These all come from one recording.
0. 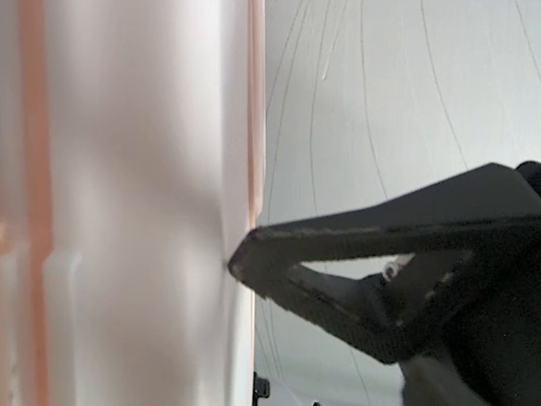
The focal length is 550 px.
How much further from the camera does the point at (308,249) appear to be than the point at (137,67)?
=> 6.7cm
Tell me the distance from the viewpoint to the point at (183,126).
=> 8.9cm
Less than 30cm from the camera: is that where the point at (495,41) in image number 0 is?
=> no
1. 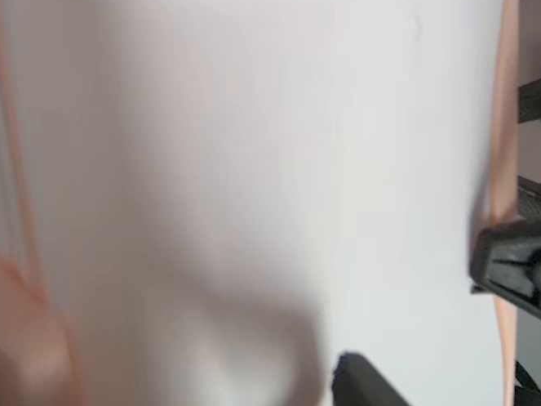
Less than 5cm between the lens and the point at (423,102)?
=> no
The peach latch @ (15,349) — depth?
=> 8.5cm
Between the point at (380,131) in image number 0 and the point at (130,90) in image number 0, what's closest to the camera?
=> the point at (130,90) in image number 0
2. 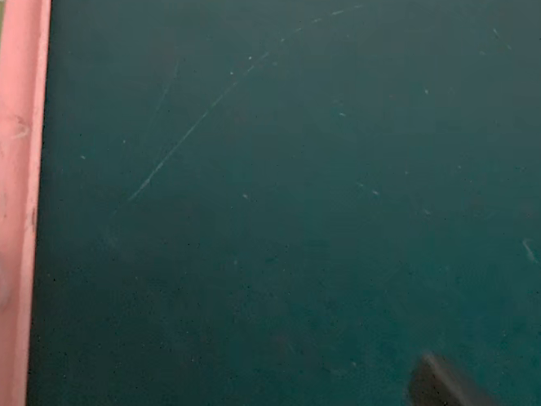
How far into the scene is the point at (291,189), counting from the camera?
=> 17.7cm
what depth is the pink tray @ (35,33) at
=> 16.4cm
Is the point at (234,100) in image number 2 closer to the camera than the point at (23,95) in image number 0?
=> no
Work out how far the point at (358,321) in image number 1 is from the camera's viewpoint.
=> 12.6cm
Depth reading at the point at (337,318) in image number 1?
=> 12.0cm
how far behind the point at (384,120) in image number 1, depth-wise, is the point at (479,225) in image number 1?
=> 5.1cm
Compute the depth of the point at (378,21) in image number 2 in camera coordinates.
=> 21.5cm
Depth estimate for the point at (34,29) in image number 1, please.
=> 6.9cm
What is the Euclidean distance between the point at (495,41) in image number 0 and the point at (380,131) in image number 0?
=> 14.8cm
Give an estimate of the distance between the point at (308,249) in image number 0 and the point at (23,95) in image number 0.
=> 8.7cm
